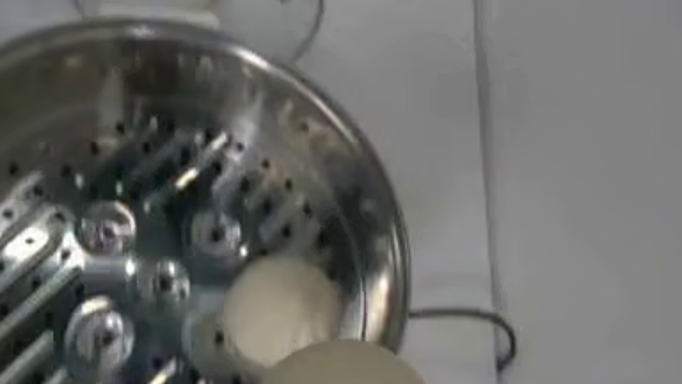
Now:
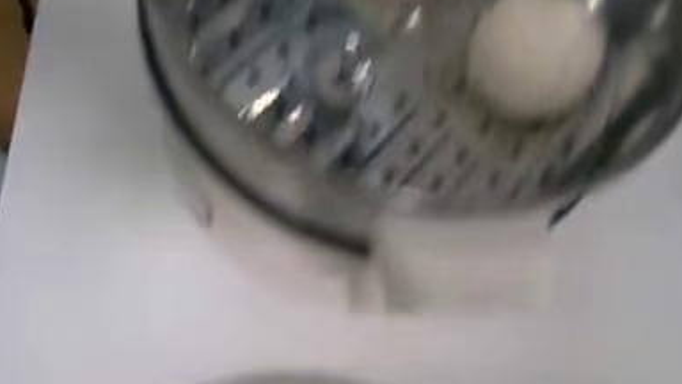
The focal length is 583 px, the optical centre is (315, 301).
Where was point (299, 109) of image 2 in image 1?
[57, 376]
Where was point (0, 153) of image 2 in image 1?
out of view
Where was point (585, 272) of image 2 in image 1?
out of view
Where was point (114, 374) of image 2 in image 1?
out of view
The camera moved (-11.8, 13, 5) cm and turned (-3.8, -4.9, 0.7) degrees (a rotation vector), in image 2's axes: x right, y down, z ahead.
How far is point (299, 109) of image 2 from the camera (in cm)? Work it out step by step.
Same point in image 1: (57, 376)
Lens distortion: small
Corrected for the turn = (57, 376) rotated by (3.8, 4.9, -0.7) degrees = (117, 338)
Shift in y = 338 - 109 = 229 px
Pixels from centre = 338 - 301 = 37 px
Depth = (focal length * move down - pixels from centre * move ahead) / shift = (583 * 13 - 37 * 5) / 229 = (7579 - 185) / 229 = 7394 / 229 = 32.3 cm
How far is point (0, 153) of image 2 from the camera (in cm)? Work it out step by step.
Same point in image 1: out of view, so can't triangulate
Estimated depth: about 100.5 cm
